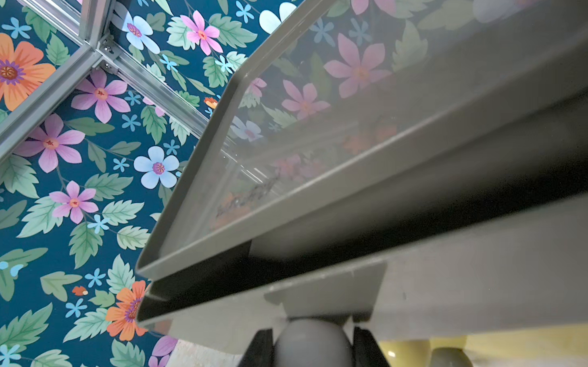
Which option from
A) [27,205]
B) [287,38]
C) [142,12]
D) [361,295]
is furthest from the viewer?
[27,205]

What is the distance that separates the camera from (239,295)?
88mm

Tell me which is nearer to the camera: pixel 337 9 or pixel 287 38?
pixel 337 9

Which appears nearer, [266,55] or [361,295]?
[361,295]

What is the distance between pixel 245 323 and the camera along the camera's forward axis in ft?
0.350

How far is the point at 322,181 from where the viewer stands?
7.3 cm

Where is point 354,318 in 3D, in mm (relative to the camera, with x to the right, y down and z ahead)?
(20, 41, 86)

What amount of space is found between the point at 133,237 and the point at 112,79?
0.309m

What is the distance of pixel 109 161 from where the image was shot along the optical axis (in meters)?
0.569

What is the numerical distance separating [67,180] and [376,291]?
63.2 cm

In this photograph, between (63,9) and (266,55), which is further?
(63,9)

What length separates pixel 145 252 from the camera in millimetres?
154

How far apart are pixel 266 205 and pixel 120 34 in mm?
599

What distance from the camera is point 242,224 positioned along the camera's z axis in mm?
96

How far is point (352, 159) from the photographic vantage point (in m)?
0.068

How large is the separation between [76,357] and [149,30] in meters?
0.563

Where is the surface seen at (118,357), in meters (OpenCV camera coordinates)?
(-0.347, 0.322, 0.545)

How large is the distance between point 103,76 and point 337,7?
584mm

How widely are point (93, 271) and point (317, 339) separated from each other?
0.608 m

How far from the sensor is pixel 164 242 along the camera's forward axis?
6.20 inches

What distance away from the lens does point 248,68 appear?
25.1cm

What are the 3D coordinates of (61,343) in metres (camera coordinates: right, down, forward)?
(-0.413, 0.267, 0.496)

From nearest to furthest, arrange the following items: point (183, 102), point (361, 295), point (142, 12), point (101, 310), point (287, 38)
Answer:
point (361, 295), point (287, 38), point (142, 12), point (101, 310), point (183, 102)
